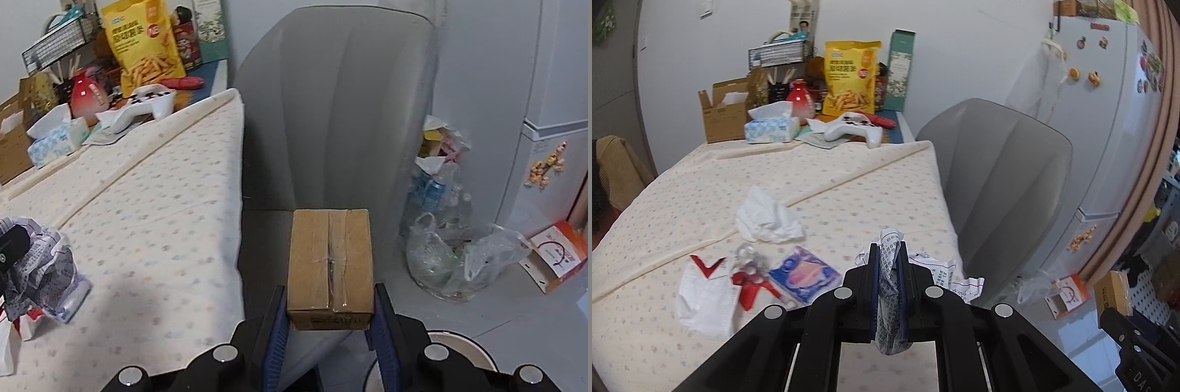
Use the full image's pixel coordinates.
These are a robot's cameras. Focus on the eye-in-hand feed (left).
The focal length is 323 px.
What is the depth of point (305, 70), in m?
0.595
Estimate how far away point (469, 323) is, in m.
0.943
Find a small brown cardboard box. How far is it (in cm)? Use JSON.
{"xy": [331, 265], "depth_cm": 11.8}
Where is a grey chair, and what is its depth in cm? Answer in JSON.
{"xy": [337, 113], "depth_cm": 57.2}
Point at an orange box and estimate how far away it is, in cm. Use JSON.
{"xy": [557, 255], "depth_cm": 96.1}
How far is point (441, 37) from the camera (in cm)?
97.5
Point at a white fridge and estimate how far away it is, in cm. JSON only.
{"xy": [536, 34], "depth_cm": 59.0}
